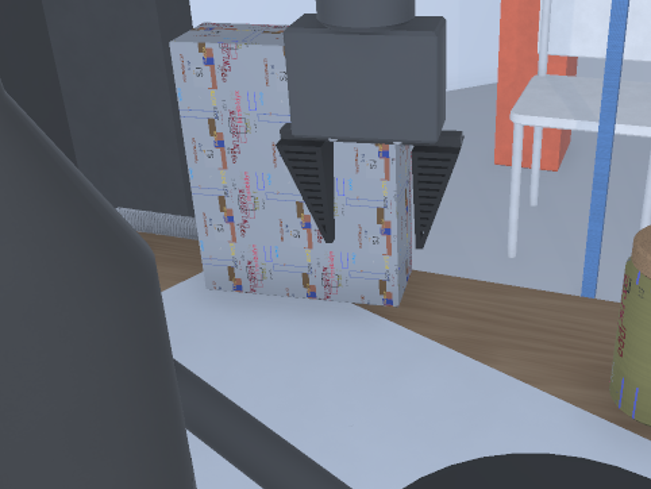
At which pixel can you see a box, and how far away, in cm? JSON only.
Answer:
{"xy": [259, 191], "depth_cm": 61.8}

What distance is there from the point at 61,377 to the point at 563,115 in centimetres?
215.6

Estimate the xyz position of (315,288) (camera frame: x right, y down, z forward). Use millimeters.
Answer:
(-8, 35, 646)

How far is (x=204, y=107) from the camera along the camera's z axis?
0.597m

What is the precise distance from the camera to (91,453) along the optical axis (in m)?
0.215

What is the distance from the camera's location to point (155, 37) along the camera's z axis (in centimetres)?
189.0

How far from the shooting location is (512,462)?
1.145ft

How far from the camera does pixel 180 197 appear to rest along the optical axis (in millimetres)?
2083

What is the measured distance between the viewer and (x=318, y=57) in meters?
0.398

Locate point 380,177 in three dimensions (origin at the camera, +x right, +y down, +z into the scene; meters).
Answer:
(0.040, -0.049, 0.584)

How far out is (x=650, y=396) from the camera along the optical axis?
0.478 m

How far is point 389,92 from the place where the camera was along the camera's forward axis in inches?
15.61
